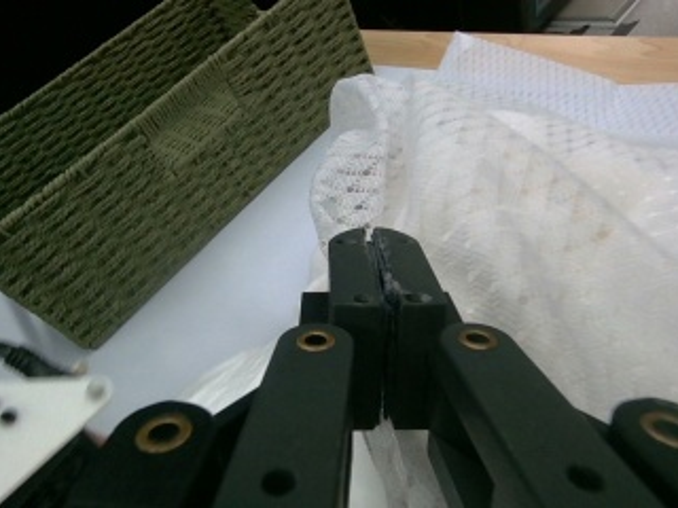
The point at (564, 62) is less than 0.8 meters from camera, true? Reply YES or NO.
YES.
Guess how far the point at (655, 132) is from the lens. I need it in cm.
Roughly 29.9 centimeters.
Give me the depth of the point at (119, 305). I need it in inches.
Maybe 14.7 inches.
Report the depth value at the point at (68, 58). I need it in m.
I'd say 0.960 meters.
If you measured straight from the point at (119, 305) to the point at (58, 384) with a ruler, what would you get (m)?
I'd say 0.239 meters.
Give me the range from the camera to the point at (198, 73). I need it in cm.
The point at (198, 73) sits about 35.2 centimeters away.
